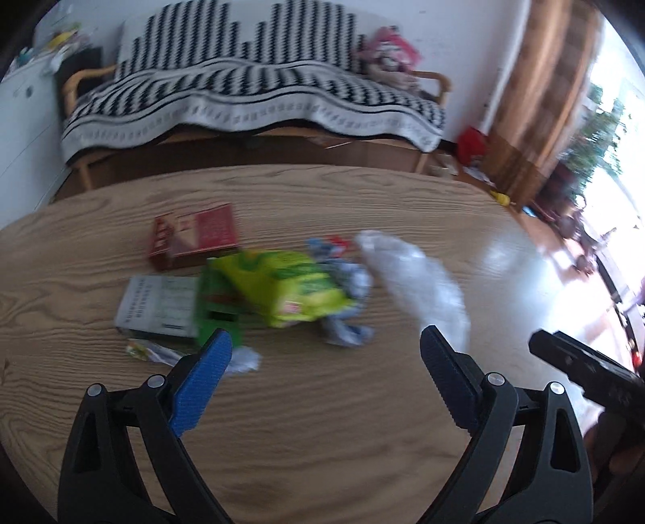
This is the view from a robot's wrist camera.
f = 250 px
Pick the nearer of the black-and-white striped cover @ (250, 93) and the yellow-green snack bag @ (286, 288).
yellow-green snack bag
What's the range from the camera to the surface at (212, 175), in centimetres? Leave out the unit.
30.6
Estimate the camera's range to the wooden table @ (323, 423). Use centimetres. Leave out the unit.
15.2
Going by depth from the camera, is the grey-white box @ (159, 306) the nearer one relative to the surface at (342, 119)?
Yes
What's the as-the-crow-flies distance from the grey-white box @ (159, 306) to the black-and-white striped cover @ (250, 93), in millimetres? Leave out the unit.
781
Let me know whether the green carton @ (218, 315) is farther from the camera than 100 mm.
Yes
